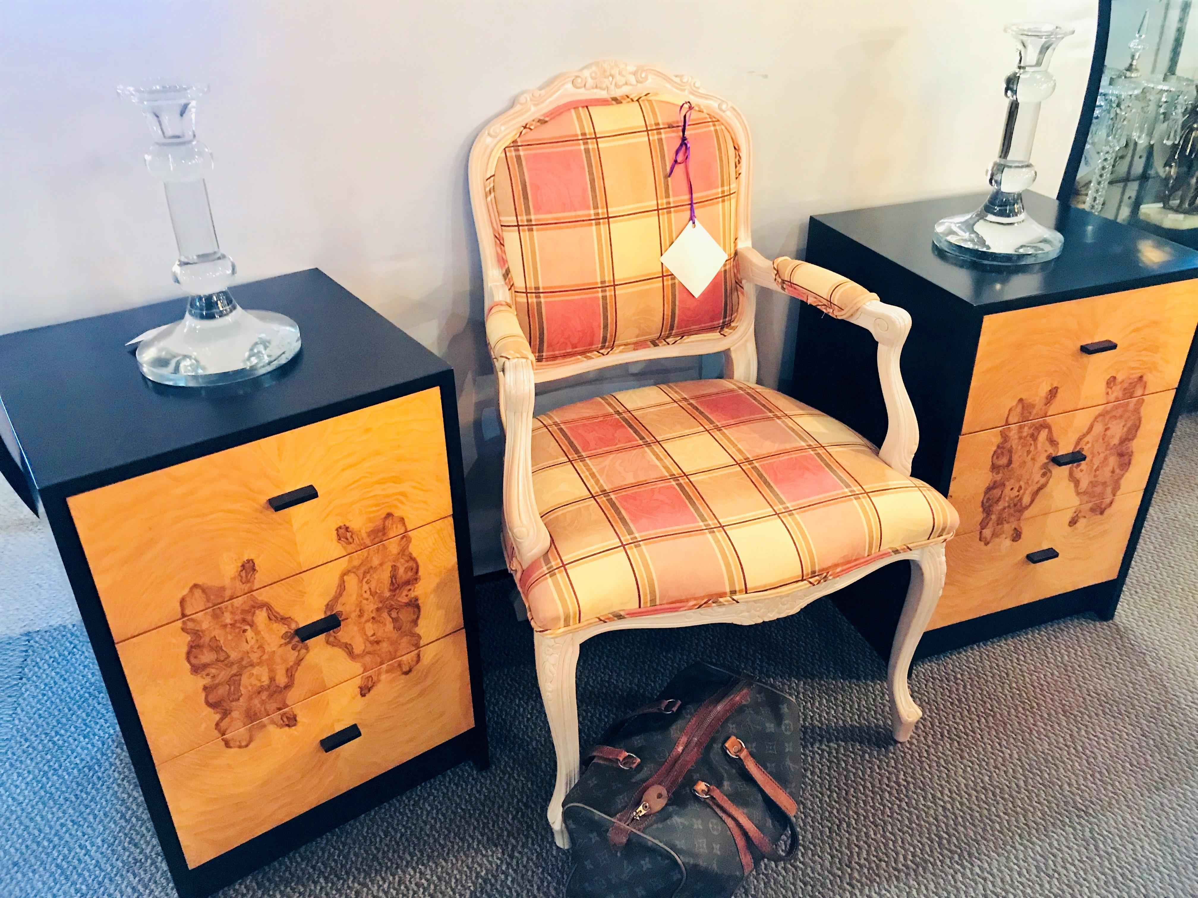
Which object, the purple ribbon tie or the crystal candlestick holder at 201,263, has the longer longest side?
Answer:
The crystal candlestick holder
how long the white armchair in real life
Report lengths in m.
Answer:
About 0.86 m
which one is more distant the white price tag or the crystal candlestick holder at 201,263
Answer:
The white price tag
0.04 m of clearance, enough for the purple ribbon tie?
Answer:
Yes
